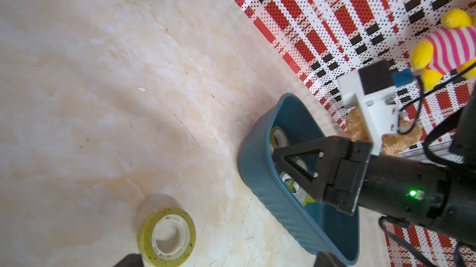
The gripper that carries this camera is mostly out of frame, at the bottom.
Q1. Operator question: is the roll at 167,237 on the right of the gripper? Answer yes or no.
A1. No

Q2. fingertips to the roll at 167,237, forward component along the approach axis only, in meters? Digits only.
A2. 0.064

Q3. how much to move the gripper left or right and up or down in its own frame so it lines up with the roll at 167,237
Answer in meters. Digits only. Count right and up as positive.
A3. (-0.057, -0.056)

